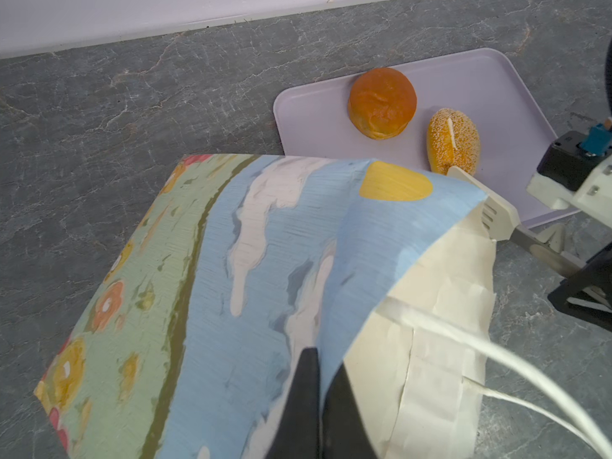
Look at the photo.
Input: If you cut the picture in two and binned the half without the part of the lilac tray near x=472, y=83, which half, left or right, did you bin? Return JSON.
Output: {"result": "left"}
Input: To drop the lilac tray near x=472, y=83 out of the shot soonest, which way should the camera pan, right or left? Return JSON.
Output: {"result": "left"}
